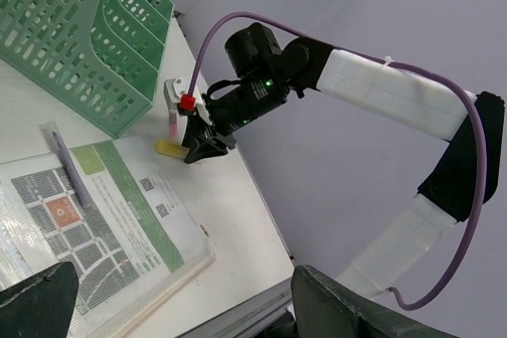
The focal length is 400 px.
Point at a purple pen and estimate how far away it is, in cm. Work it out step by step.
Pixel: (50, 132)
Opposite edges: (47, 123), (90, 207)
Span in pixels = sqrt((90 - 47)^2 + (207 - 123)^2) = 94 px
Real span: about 12.5 cm
Distance from the camera = focal length * real span / span in pixels = 400 * 12.5 / 94 = 53.2 cm
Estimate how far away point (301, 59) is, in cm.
51.9
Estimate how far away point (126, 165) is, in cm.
58.0
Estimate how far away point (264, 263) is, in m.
0.749
